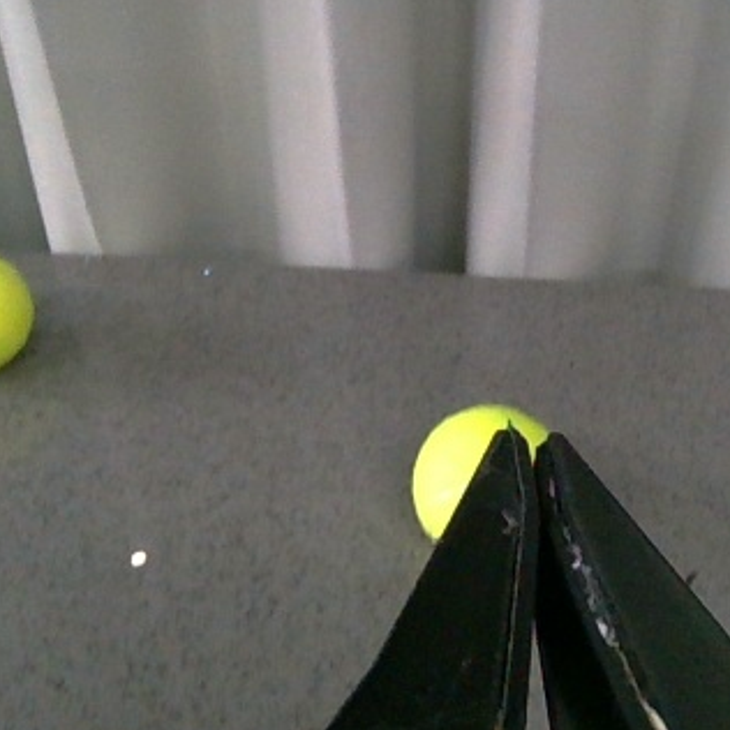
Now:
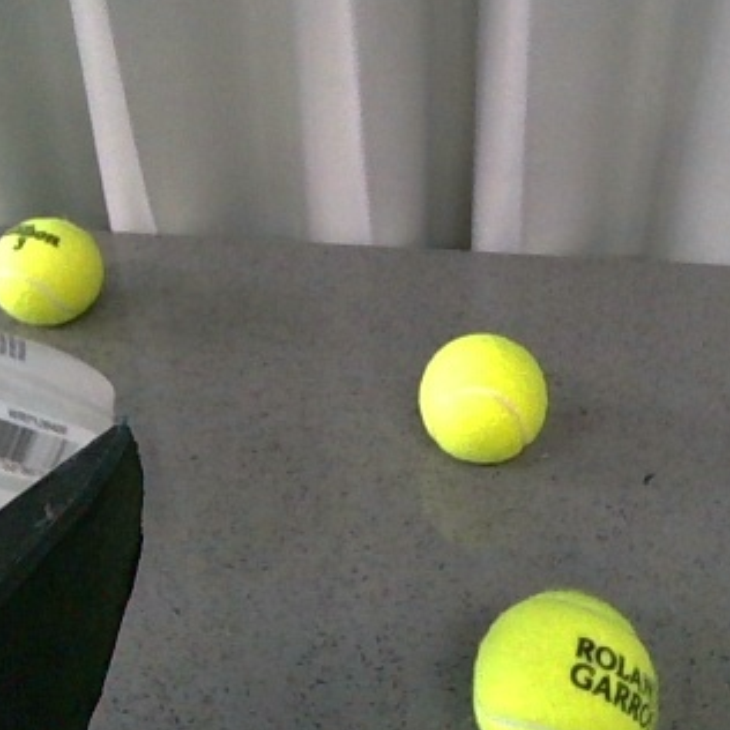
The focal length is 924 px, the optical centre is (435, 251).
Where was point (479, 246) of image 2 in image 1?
[476, 267]
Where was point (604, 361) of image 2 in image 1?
[627, 418]
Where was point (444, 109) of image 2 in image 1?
[436, 112]
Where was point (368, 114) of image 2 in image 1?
[346, 120]
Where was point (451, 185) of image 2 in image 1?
[444, 199]
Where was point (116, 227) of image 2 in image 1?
[55, 246]
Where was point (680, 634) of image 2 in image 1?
out of view
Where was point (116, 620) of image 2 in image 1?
on the gripper
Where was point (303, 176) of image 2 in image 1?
[272, 189]
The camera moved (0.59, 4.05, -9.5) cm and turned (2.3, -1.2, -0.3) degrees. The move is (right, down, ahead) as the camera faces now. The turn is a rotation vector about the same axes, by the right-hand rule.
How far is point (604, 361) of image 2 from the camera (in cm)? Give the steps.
In image 1: (627, 418)
Lens distortion: small
With the camera's turn undone = (627, 418) rotated by (-2.3, 1.2, 0.3) degrees = (648, 459)
Parallax in y = 459 − 361 = 98 px
Pixels from centre = 459 − 251 = 208 px
Depth = (focal length × move down − pixels from centre × move ahead) / parallax = (924 × 4.05 − 208 × (-9.5)) / 98 = (3742.2 − (-1976)) / 98 = 5718.2 / 98 = 58.3 cm
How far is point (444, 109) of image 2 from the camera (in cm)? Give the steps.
In image 1: (436, 112)
Lens distortion: small
With the camera's turn undone = (436, 112) rotated by (-2.3, 1.2, 0.3) degrees = (456, 150)
Parallax in y = 150 − 109 = 41 px
Pixels from centre = 150 − 251 = -101 px
Depth = (focal length × move down − pixels from centre × move ahead) / parallax = (924 × 4.05 − (-101) × (-9.5)) / 41 = (3742.2 − 959.5) / 41 = 2782.7 / 41 = 67.9 cm
